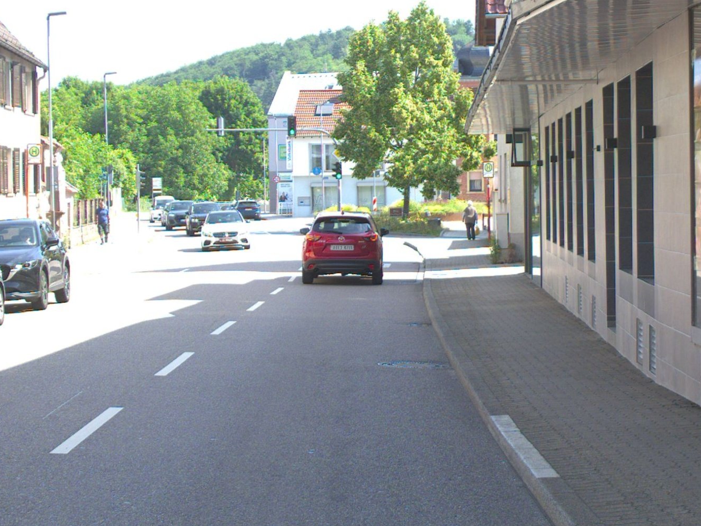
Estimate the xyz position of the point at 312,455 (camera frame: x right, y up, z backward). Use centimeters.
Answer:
(-25, -129, -1218)

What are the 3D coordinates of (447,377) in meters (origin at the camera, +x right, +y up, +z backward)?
(0.96, -1.14, -18.07)

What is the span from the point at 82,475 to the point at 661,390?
223 inches

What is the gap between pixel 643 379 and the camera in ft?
52.6

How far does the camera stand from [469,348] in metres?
20.8

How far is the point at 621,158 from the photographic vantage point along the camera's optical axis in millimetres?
20570

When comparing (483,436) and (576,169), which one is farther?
(576,169)

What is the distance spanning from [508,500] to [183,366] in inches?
348

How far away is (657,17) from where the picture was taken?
13.2 metres

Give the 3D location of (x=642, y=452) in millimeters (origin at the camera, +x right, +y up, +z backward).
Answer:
(1818, -1173, -11251)

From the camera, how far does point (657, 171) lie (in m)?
16.6

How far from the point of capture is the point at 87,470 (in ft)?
36.8

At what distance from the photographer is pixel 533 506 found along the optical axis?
33.1ft

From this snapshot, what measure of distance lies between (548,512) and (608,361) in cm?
838

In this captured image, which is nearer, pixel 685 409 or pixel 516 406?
pixel 685 409

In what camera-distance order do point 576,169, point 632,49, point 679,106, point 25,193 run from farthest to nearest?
point 25,193 > point 576,169 > point 632,49 > point 679,106

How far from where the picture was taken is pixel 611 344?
20185mm

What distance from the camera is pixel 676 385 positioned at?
14.8 metres

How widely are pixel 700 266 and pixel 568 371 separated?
3.76 metres

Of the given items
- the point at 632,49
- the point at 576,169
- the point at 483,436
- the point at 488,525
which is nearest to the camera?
the point at 488,525

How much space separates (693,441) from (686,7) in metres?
3.22

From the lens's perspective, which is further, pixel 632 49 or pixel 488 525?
pixel 632 49

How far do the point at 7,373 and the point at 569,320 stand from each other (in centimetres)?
910
